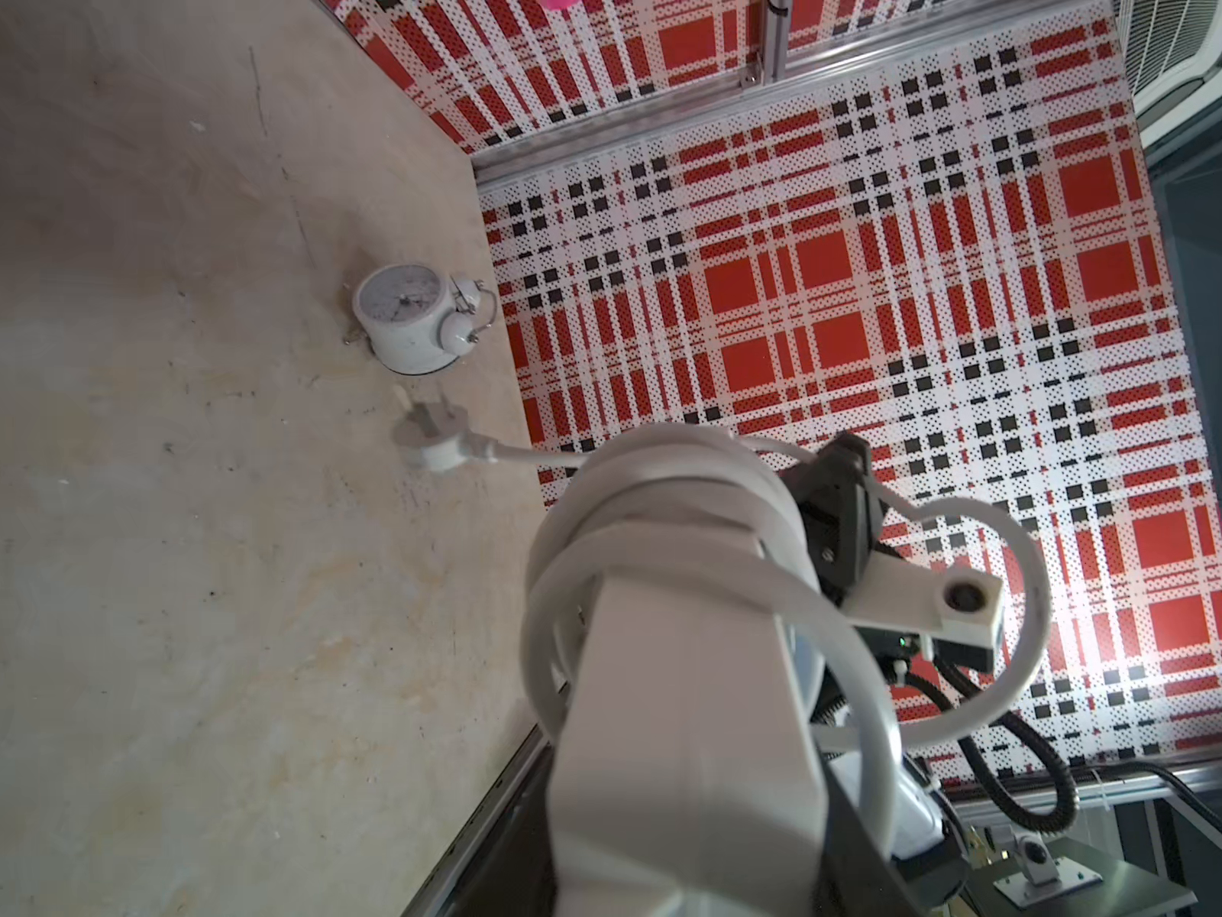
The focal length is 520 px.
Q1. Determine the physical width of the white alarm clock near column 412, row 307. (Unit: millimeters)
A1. About 102 mm across.

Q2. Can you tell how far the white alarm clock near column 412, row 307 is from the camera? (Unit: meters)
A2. Somewhere near 0.422 m.

